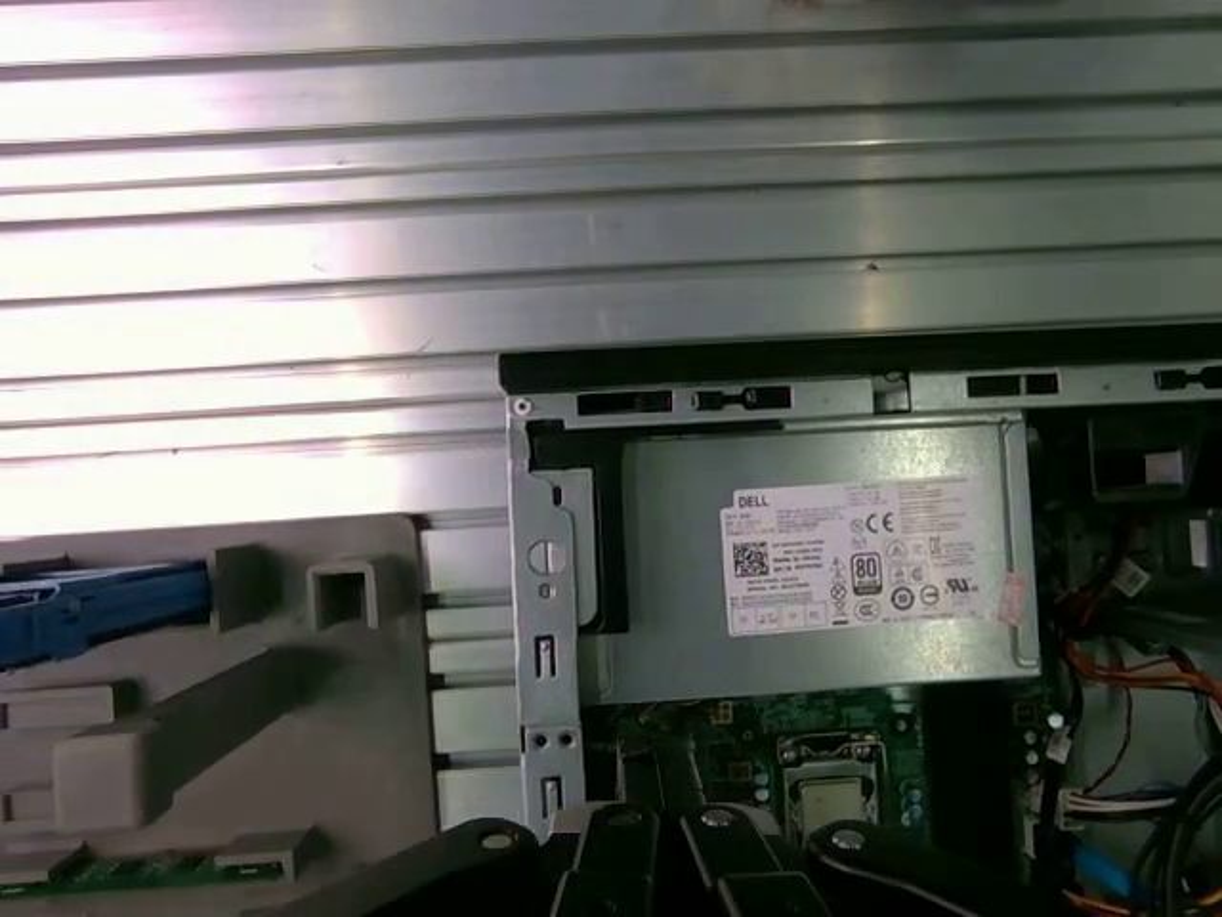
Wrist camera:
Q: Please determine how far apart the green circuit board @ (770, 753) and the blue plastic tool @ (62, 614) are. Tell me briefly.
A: Roughly 29.0 centimeters.
